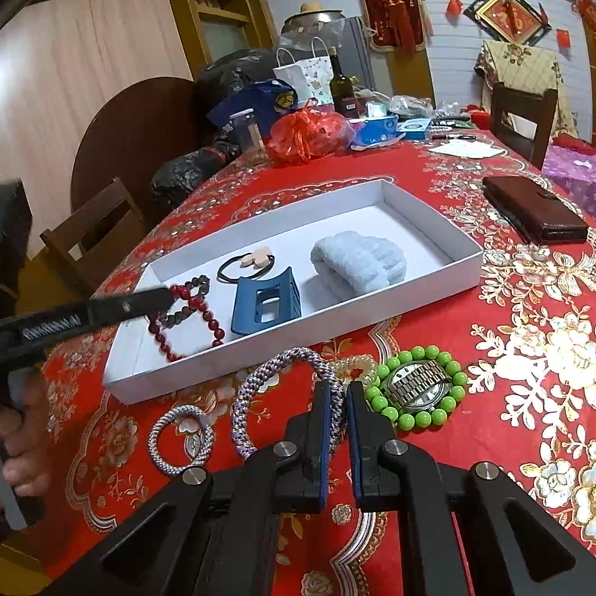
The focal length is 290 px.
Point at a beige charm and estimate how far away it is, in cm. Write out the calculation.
Position in the image: (258, 257)
Endpoints: (245, 267), (271, 251)
Apparent size = sqrt((271 - 245)^2 + (267 - 251)^2) = 31 px
True size ≈ 3.5 cm
Depth = focal length * true size / apparent size = 290 * 3.5 / 31 = 32.7 cm
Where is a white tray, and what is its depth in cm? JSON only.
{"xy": [443, 257], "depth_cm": 26.0}
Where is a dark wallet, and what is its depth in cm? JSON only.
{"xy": [535, 212], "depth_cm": 25.6}
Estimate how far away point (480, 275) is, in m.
0.232
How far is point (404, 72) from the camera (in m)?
1.816
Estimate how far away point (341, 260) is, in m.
0.213
